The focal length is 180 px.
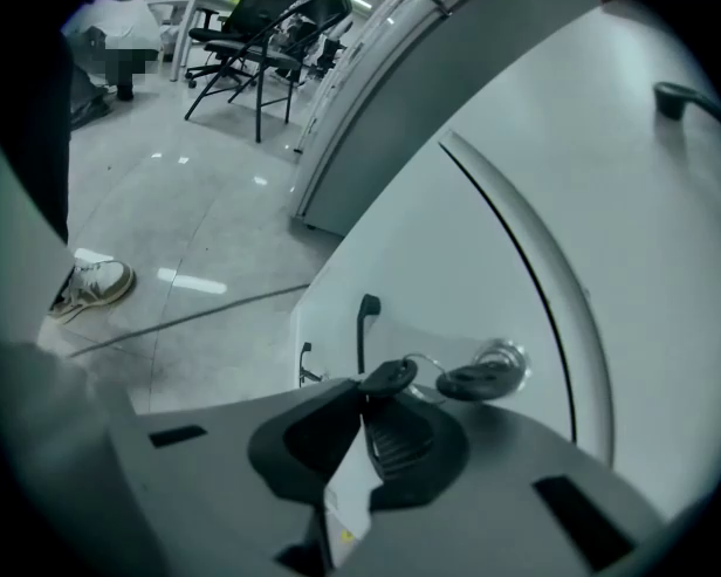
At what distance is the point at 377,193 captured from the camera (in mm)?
487

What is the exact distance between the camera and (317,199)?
488mm

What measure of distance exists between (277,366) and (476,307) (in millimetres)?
434

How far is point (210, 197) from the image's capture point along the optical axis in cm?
43.5

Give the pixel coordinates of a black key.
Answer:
(389, 376)

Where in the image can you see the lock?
[502,362]

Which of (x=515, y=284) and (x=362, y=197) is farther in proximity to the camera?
(x=362, y=197)

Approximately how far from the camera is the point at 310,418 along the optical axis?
0.211ft

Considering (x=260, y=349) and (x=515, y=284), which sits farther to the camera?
(x=260, y=349)

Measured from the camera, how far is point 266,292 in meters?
0.438

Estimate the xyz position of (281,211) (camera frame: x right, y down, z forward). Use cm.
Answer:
(-28.1, -27.4, 57.3)

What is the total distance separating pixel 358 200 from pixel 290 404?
0.542 metres

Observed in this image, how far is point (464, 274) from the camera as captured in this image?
0.076 meters

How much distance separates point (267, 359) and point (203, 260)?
0.303 m

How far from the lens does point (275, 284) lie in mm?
460

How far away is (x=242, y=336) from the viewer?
1.192 ft

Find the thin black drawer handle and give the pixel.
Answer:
(369, 304)

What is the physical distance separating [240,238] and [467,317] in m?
0.571

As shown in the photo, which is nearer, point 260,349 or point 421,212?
point 421,212

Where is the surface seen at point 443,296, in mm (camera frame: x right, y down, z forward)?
(41, 4, 84)
